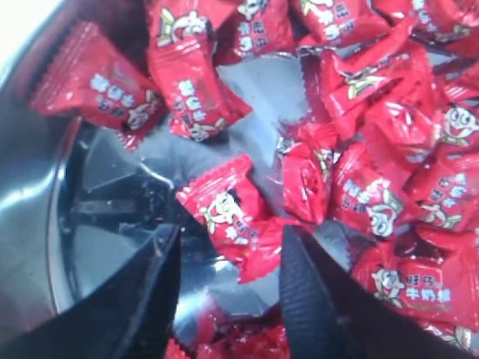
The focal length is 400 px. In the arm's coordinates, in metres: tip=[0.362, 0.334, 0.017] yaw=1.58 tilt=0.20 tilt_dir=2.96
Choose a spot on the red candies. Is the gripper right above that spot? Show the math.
Red candies: pixel (224, 213)
Where the gripper would land: (231, 232)
Gap right in the picture ≈ -0.002 m
Gap up in the picture ≈ 0.006 m
Picture right, in the arm's axes = (cos(yaw), sin(yaw)) = (cos(1.58), sin(1.58)) = (-0.009, 1.000)
Picture up, in the arm's axes = (-sin(yaw), cos(yaw)) = (-1.000, -0.009)
Move = gap right · picture right + gap up · picture up = -0.002 · (-0.009, 1.000) + 0.006 · (-1.000, -0.009) = (-0.006, -0.002) m
New position = tip + move = (0.362, 0.334) + (-0.006, -0.002) = (0.356, 0.332) m
Distance to move = √((-0.006)² + (-0.002)²) = 0.006 m
Lined up (within 0.02 m)? 0.006 < 0.02, so yes
